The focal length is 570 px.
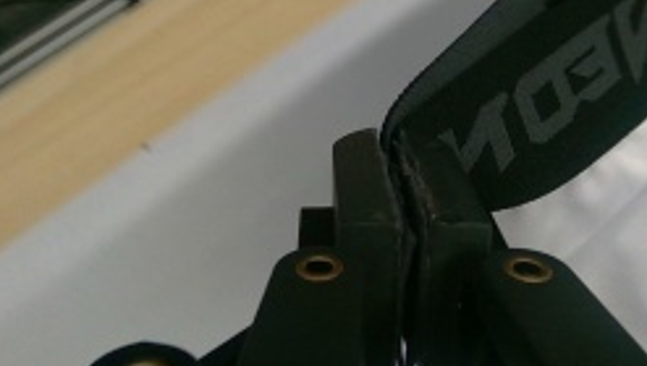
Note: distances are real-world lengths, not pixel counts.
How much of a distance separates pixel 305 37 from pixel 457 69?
0.666ft

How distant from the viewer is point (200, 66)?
0.335 m

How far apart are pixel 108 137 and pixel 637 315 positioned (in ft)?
0.932

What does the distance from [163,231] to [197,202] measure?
21mm

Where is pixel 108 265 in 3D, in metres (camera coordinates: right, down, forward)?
(-0.103, 0.039, 0.279)

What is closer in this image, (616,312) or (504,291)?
(504,291)

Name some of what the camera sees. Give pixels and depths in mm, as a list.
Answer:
- wooden strip (174,74): 335 mm
- waistband (622,50): 126 mm

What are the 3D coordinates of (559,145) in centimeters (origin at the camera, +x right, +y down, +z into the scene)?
(5.2, -0.8, 12.5)

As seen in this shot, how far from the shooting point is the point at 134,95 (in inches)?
13.12

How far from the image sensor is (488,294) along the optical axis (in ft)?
0.228

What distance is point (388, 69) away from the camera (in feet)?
0.974

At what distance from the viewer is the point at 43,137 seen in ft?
1.085

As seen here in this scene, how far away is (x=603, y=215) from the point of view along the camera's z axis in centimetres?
26.2

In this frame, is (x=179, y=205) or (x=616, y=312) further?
(x=179, y=205)

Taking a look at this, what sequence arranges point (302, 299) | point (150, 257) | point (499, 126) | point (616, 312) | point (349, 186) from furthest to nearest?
1. point (150, 257)
2. point (616, 312)
3. point (499, 126)
4. point (349, 186)
5. point (302, 299)

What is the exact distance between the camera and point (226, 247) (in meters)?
0.276

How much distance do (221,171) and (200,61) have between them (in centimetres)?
8.5

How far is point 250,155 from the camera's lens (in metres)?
0.290
